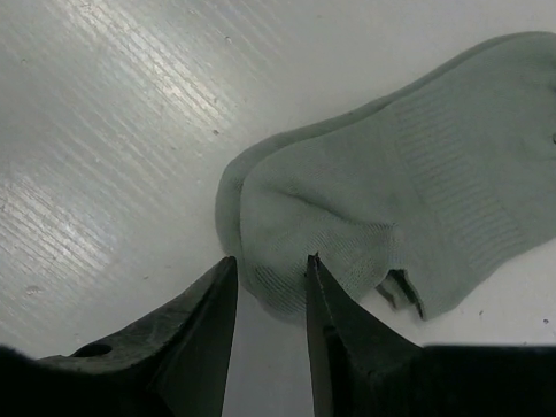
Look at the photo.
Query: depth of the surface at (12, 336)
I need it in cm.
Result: ~15.2 cm
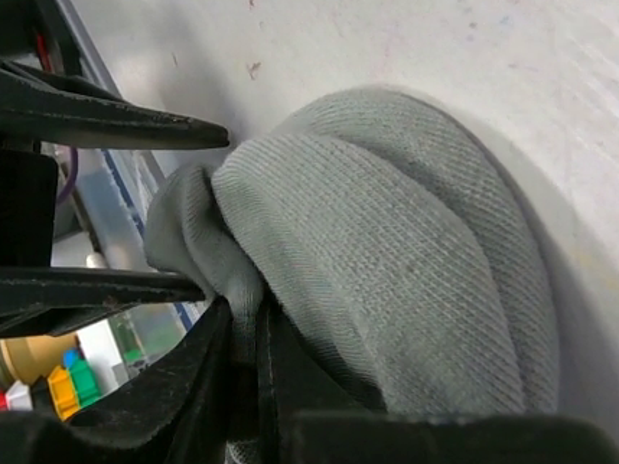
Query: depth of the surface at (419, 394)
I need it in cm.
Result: ~8.1 cm
